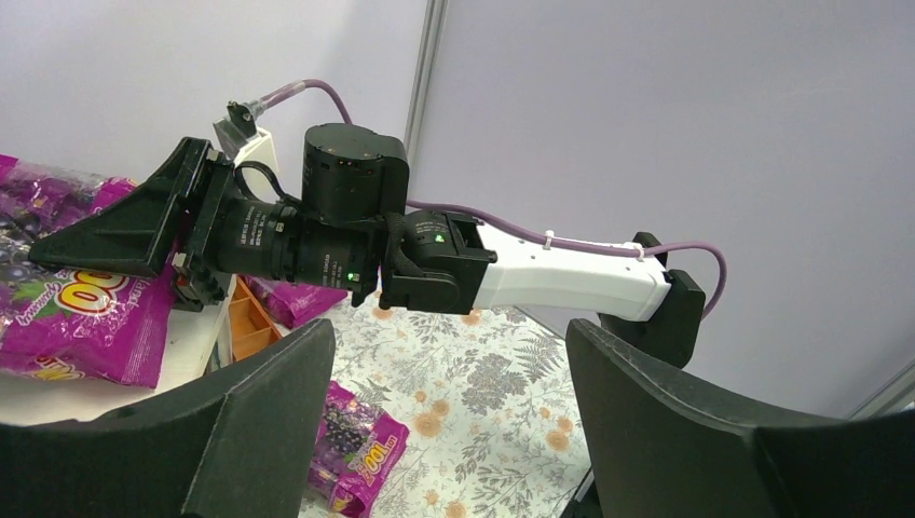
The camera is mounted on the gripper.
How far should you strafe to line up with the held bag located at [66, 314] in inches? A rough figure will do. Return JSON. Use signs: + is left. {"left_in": 9}
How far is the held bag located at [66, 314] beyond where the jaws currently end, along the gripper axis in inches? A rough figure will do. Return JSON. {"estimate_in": 3}
